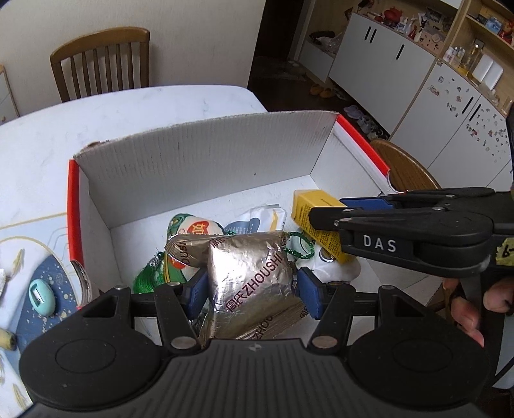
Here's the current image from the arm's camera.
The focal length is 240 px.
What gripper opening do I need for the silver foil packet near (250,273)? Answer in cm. 4.9 cm.
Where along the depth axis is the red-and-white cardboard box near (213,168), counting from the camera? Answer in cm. 24.5 cm.
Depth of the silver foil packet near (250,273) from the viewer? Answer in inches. 5.3 in.
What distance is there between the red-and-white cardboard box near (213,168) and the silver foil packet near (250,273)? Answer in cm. 14.3 cm.
